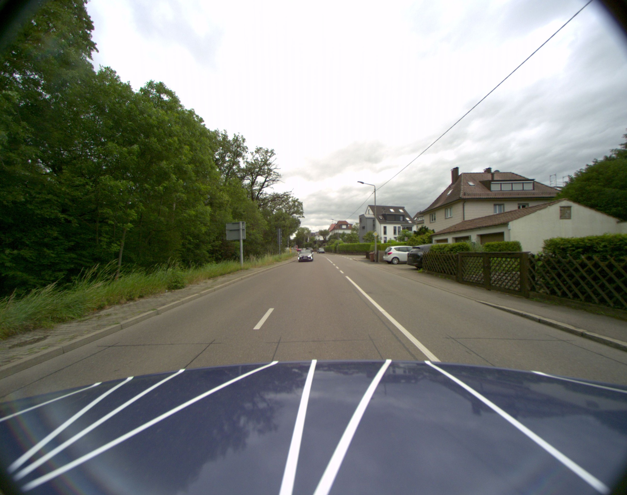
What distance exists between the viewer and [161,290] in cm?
781

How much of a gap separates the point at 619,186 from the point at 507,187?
13.0 m

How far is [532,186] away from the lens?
25.0 metres

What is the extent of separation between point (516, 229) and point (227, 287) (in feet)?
52.7

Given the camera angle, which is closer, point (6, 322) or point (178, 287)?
point (6, 322)

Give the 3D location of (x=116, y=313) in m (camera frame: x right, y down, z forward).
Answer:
(-5.25, 1.69, 5.84)

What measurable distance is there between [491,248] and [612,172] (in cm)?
971

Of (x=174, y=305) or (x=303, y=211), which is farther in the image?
(x=303, y=211)

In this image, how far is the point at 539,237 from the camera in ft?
41.7

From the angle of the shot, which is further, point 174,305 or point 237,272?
point 237,272

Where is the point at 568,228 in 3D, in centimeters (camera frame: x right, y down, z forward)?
(1464, -126, 1272)

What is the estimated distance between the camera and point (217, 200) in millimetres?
20106

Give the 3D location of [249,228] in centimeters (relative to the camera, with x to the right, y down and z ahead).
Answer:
(-900, -294, 3014)

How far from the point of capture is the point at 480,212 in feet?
79.0

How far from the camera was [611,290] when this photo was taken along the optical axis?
4.71 metres

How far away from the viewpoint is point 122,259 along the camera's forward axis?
38.1ft

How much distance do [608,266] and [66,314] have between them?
1188 cm

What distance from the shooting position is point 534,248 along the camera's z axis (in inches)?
501

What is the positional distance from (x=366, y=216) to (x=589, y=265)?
183 ft

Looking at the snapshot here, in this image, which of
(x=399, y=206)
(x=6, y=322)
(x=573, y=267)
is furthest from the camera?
(x=399, y=206)

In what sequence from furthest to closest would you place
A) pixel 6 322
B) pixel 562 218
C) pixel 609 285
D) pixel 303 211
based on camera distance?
pixel 303 211 → pixel 562 218 → pixel 609 285 → pixel 6 322

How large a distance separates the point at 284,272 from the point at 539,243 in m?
15.6

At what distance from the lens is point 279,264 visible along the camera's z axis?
22.8 m
